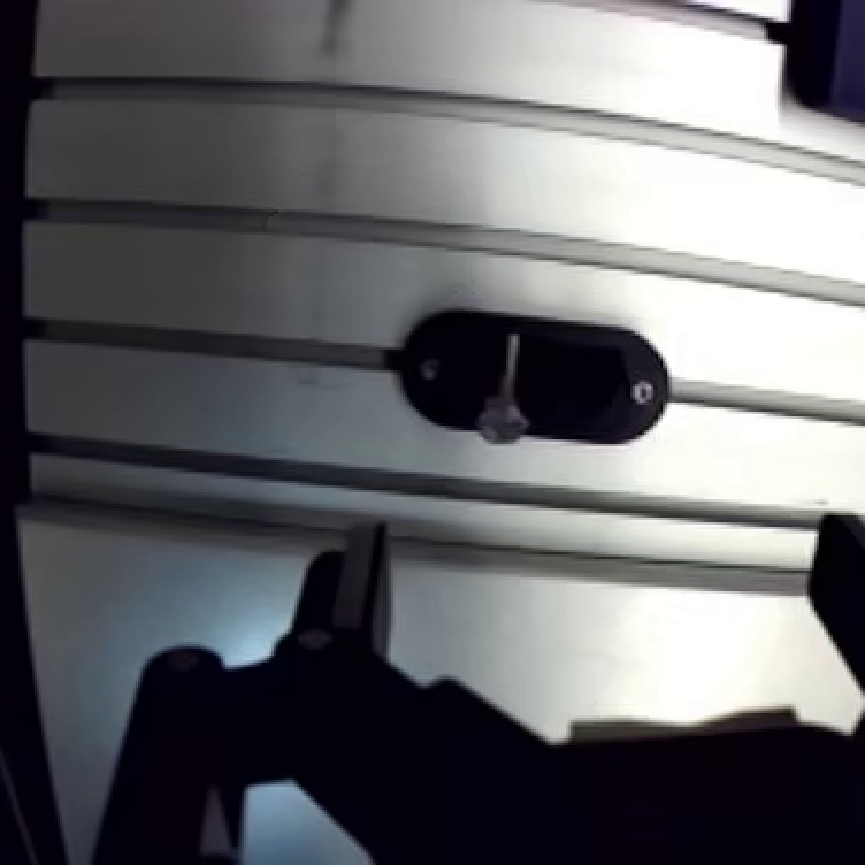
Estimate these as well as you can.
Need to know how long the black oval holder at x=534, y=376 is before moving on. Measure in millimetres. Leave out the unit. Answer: 112
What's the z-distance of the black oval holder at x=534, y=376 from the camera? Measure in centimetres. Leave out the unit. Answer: 33.2
